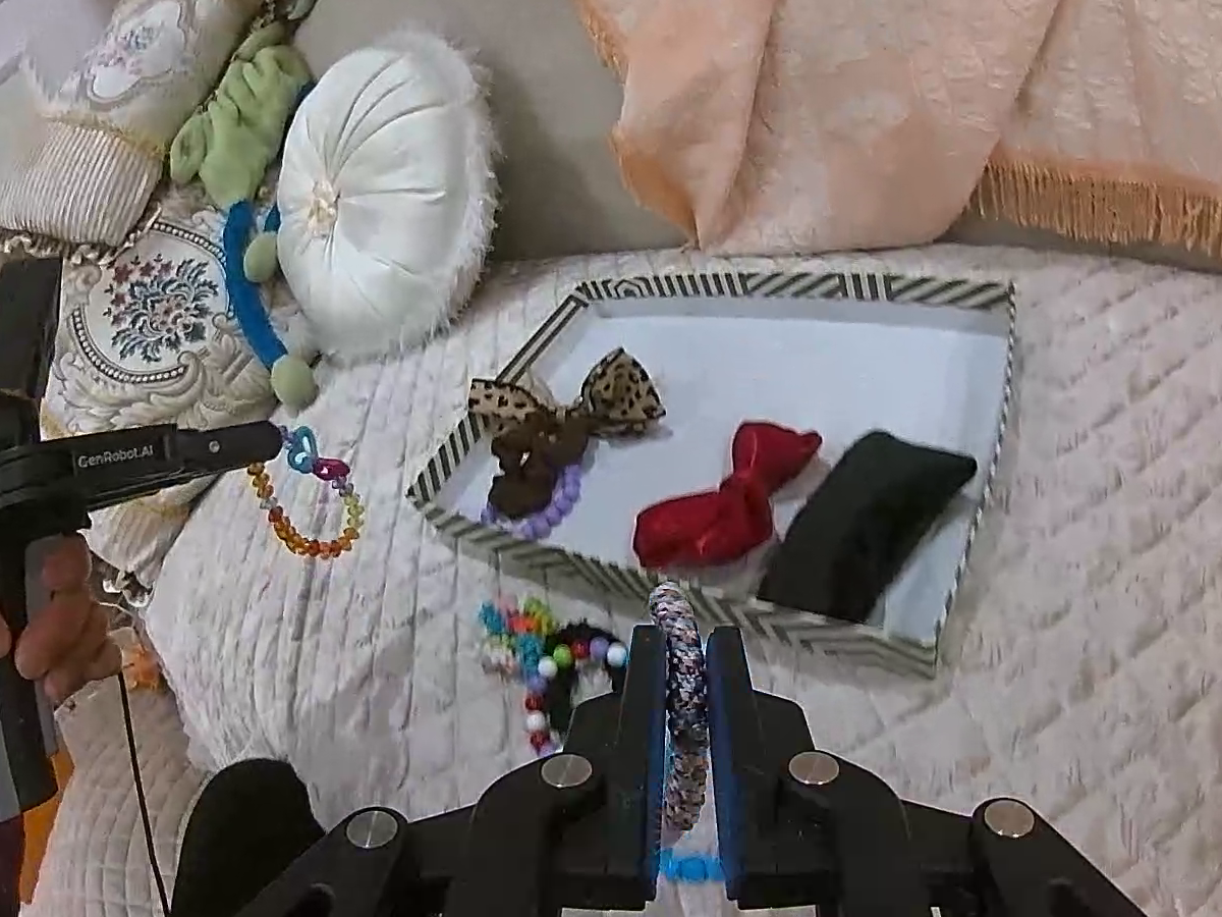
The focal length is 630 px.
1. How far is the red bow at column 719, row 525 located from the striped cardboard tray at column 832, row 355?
6.0 inches
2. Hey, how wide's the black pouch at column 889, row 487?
2.0 inches
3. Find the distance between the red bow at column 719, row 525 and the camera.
11.4 inches
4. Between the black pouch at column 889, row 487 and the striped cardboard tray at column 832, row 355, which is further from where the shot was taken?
The striped cardboard tray
